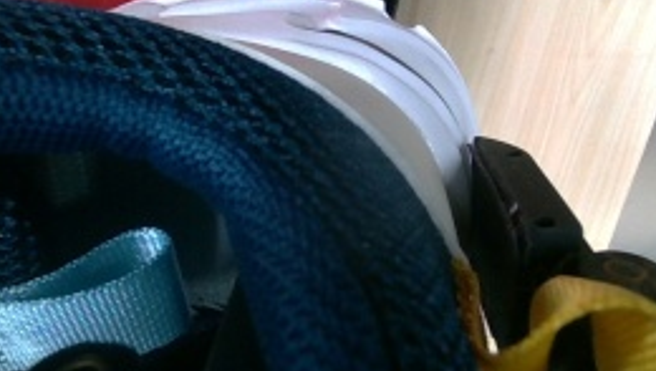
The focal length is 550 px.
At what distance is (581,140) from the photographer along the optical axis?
455mm

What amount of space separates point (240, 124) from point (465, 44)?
0.419m

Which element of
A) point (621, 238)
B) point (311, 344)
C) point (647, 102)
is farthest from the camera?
point (621, 238)

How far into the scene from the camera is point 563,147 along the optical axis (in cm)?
45.9

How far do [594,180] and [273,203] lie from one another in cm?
46.8

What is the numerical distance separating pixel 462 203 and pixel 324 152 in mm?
51

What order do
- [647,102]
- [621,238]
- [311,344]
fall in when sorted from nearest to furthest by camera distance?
[311,344] → [647,102] → [621,238]

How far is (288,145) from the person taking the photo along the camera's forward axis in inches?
2.52

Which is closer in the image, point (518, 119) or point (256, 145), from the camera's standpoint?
point (256, 145)

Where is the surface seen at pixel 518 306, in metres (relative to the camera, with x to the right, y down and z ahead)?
(0.029, 0.018, 0.082)

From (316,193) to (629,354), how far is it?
0.040m

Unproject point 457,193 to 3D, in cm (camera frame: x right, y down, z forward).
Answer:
(2.5, 0.1, 10.5)

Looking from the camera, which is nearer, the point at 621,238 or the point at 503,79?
the point at 503,79

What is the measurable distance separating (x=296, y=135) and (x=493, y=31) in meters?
0.420

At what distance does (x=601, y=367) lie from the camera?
0.065m

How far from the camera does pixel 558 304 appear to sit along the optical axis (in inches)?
2.64

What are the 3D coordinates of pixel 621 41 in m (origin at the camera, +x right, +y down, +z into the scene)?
(0.242, -0.118, 0.427)

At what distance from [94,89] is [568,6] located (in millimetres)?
446

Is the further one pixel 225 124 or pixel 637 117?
pixel 637 117

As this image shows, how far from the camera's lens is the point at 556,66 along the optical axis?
0.441 metres

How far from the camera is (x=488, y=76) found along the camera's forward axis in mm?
453

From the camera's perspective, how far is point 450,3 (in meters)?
0.440

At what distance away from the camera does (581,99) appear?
44.5 cm
